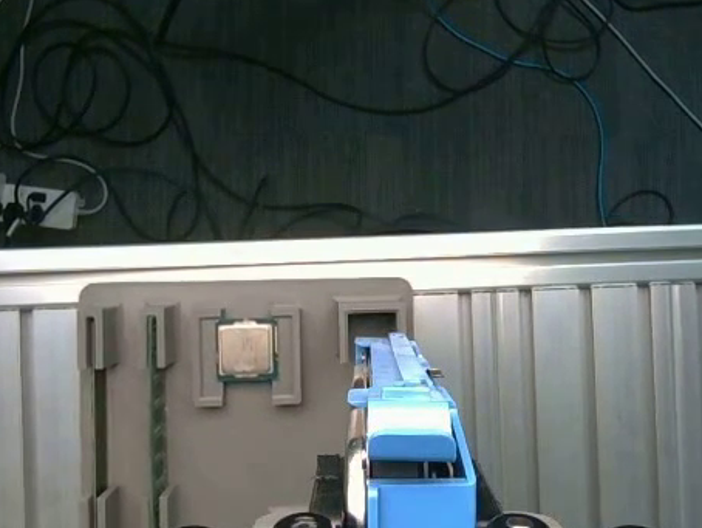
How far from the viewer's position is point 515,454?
389 mm

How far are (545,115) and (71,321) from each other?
102.7cm

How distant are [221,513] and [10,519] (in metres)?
0.132

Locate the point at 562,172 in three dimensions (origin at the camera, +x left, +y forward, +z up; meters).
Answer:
(-0.414, 1.186, 0.179)

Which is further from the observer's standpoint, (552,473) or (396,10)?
(396,10)

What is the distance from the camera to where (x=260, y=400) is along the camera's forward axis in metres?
0.378

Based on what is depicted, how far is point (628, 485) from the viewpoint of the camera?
39.0 cm

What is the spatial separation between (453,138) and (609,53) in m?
0.356

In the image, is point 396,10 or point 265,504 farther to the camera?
point 396,10

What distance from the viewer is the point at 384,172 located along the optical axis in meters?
1.185

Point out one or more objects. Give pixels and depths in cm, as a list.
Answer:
- chip [243,349]: 36.7 cm
- memory stick [155,401]: 36.1 cm
- ribbed table [678,380]: 39.0 cm
- grey tray [181,459]: 37.8 cm

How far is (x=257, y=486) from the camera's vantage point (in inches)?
14.92

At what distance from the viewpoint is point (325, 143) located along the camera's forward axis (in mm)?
1185

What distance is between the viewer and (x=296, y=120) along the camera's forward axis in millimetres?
1185

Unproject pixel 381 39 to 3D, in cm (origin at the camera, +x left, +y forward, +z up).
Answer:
(-5.9, 118.4, 43.9)

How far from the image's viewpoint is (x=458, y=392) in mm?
388

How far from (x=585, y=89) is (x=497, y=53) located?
0.188 metres
